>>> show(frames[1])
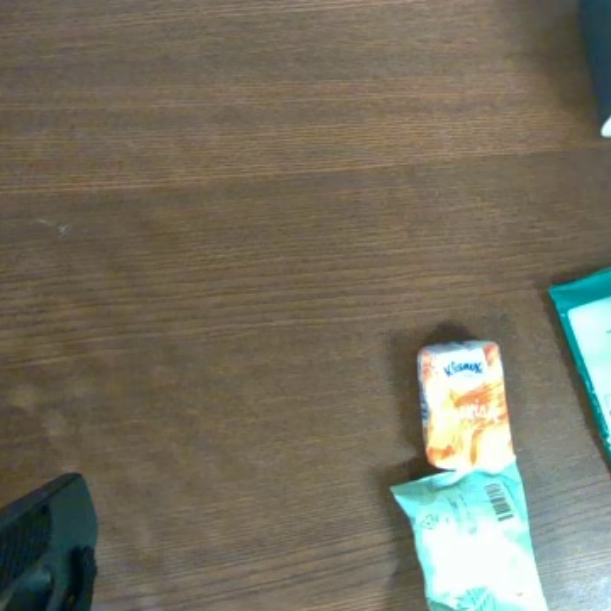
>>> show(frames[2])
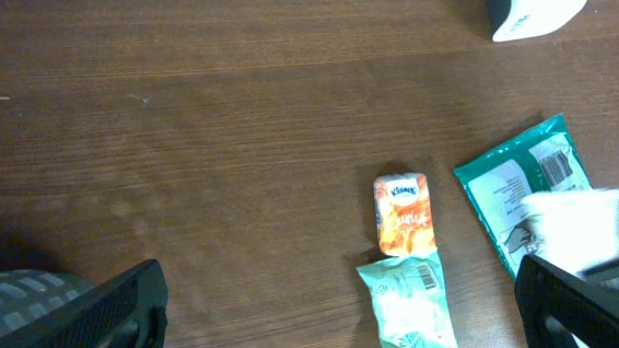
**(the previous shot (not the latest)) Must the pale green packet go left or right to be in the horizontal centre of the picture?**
left

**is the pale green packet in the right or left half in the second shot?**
right

